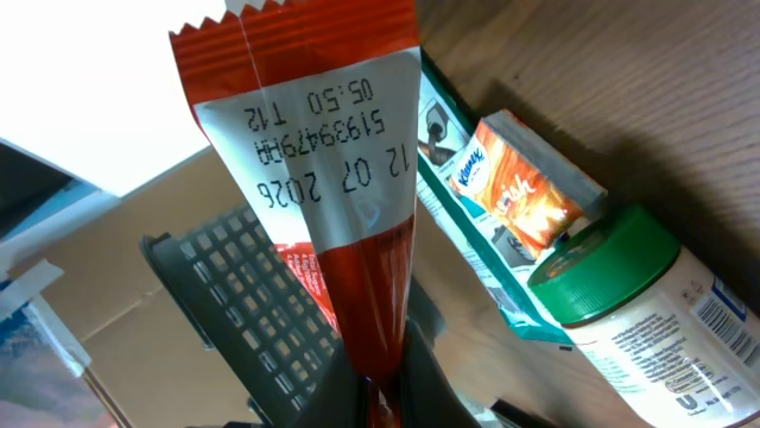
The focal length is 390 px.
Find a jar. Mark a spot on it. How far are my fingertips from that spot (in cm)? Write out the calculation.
Where the fingertips would meet: pixel (375, 353), depth ≈ 9.5 cm
Jar: pixel (656, 321), depth ≈ 15.3 cm
Forward = object depth - fingertip depth = 15.3 - 9.5 = 5.8 cm
Right of the fingertips ≈ 11.3 cm
Down from the fingertips ≈ 0.9 cm
Straight-line distance = √(forward² + right² + down²) = √(5.8² + 11.3² + 0.9²) = 12.7 cm
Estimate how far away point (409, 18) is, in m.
0.065
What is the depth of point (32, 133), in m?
0.556
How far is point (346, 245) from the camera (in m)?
0.070
